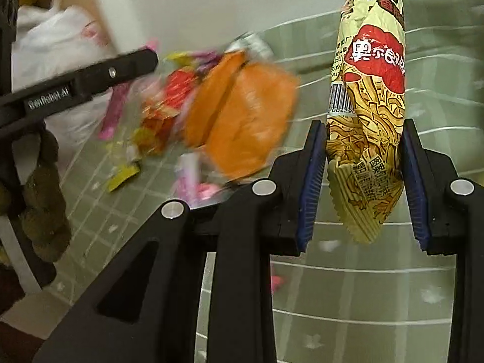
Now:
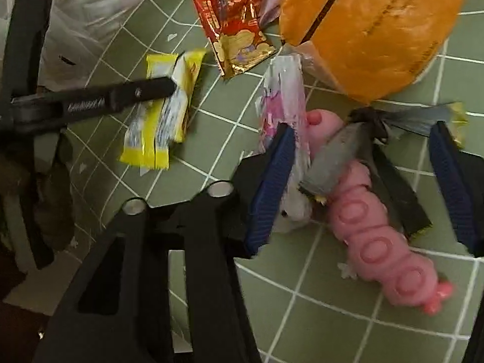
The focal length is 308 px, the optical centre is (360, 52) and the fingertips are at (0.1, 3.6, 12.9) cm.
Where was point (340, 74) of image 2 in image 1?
[221, 163]
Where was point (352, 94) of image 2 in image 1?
[229, 175]
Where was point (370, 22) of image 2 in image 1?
[234, 131]
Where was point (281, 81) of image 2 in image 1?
[187, 168]
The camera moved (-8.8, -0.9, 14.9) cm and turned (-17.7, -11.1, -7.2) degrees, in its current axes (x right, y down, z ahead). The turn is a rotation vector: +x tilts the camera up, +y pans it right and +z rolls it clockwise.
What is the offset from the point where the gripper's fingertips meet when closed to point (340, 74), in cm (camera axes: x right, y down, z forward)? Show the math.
Match in image 1: (221, 163)
Lens distortion: too large to triangulate
Depth: about 19.9 cm
Right of the camera = (x - centre x) * depth / focal length = (340 - 360) * 19.9 / 308 = -1.3 cm
Down from the camera = (y - centre y) * depth / focal length = (74 - 52) * 19.9 / 308 = 1.4 cm
Offset = (right, down, depth) - fingertips = (-1.3, 1.4, 19.9) - (0.1, 3.6, 12.9) = (-1.4, -2.2, 7.0) cm
Would the fingertips close on that exact spot? no
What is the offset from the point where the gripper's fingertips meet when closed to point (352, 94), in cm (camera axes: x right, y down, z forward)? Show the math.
Match in image 1: (229, 175)
Lens distortion: too large to triangulate
Depth: about 19.8 cm
Right of the camera = (x - centre x) * depth / focal length = (352 - 360) * 19.8 / 308 = -0.5 cm
Down from the camera = (y - centre y) * depth / focal length = (94 - 52) * 19.8 / 308 = 2.7 cm
Offset = (right, down, depth) - fingertips = (-0.5, 2.7, 19.8) - (0.1, 3.6, 12.9) = (-0.6, -0.9, 6.9) cm
Would the fingertips close on that exact spot? no
